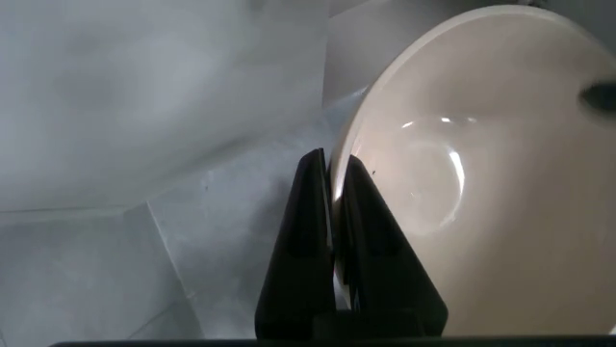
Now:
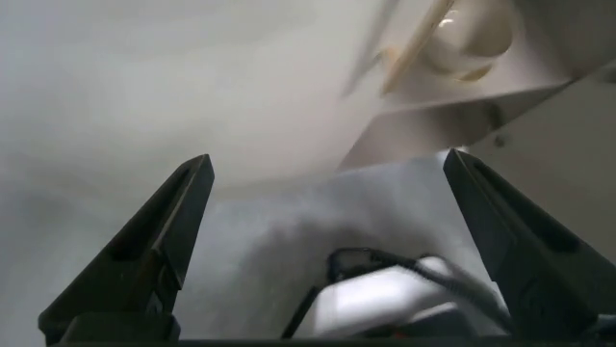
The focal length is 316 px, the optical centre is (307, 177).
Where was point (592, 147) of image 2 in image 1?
out of view
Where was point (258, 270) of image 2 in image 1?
[271, 227]
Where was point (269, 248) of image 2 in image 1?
[276, 202]
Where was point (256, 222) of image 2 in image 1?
[256, 178]
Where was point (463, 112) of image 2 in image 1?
out of view
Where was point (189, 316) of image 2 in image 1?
[213, 286]
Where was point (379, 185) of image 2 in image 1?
hidden
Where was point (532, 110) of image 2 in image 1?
out of view
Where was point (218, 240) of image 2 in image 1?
[221, 206]
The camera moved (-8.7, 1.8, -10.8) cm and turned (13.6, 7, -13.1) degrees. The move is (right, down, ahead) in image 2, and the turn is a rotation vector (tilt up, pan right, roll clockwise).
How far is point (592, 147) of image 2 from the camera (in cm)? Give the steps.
Match in image 1: out of view, so can't triangulate
Depth by eye ≈ 51.6 cm
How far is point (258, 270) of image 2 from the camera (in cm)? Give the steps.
Match in image 1: (271, 227)
Lens distortion: small
With the camera's turn undone = (271, 227) rotated by (-13.6, -7, 13.1) degrees = (207, 295)
Disparity in x = 207 − 258 = -51 px
Pixels from centre = 207 − 307 = -100 px
Depth = (focal length × move right − pixels from centre × move ahead) ÷ disparity = (316 × (-8.7) − (-100) × (-10.8)) ÷ (-51) = (-2749.2 − 1080) ÷ (-51) = -3829.2 ÷ (-51) = 75.1 cm
